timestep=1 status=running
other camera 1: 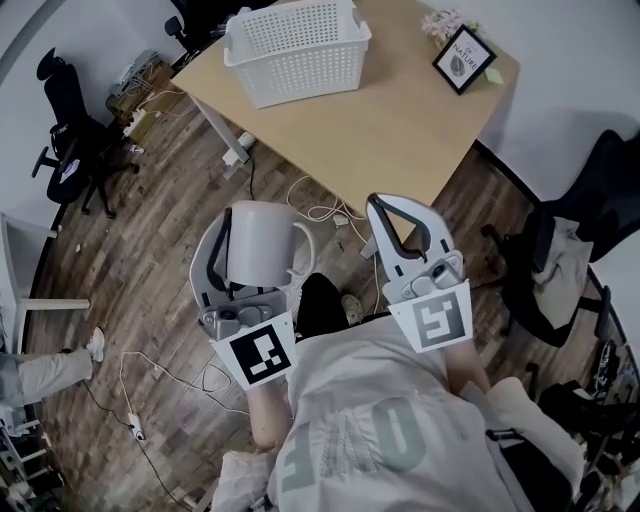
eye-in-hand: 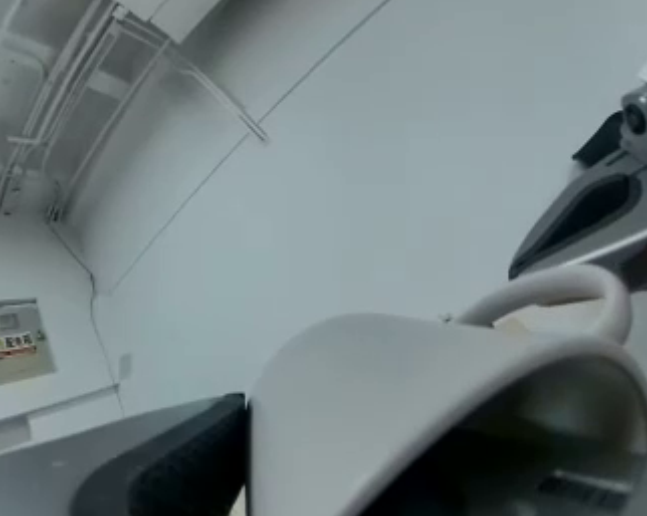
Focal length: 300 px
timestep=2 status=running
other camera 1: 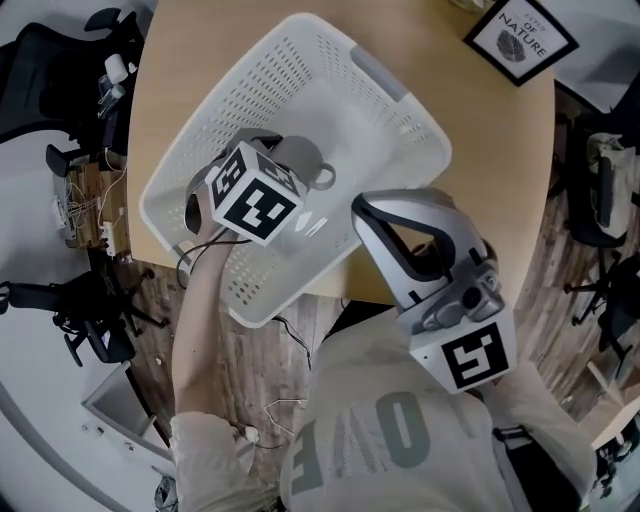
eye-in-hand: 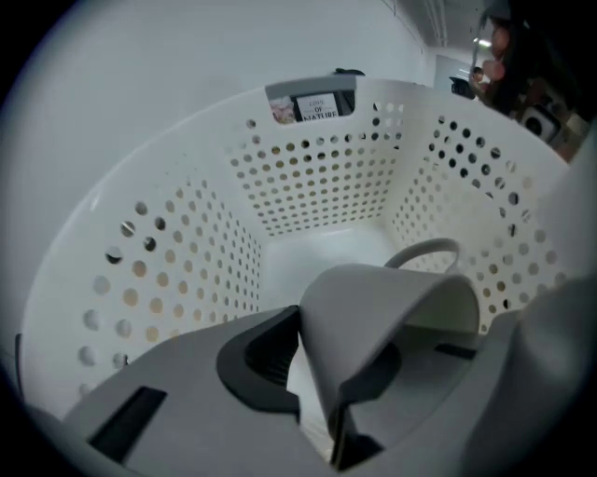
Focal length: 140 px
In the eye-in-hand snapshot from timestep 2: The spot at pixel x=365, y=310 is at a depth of 8 cm.
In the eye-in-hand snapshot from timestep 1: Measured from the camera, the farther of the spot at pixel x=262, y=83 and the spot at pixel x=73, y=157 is the spot at pixel x=73, y=157.
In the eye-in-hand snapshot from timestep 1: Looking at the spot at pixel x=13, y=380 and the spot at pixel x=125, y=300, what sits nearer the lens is the spot at pixel x=13, y=380.
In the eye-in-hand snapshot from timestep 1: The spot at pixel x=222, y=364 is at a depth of 154 cm.
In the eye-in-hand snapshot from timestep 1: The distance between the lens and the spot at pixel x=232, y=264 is 151 cm.
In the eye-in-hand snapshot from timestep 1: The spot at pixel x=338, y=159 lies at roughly 131 cm from the camera.
